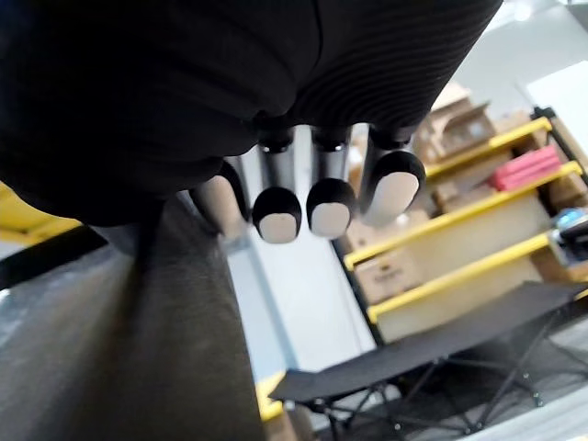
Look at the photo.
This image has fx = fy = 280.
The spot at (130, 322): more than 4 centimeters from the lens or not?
yep
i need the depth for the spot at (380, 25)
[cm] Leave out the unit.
5.2
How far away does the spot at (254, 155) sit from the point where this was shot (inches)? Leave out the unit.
4.4
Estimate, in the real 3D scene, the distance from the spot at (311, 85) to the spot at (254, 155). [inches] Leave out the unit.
2.0
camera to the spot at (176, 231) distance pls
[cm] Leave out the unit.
8.6
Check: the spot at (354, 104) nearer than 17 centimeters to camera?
yep
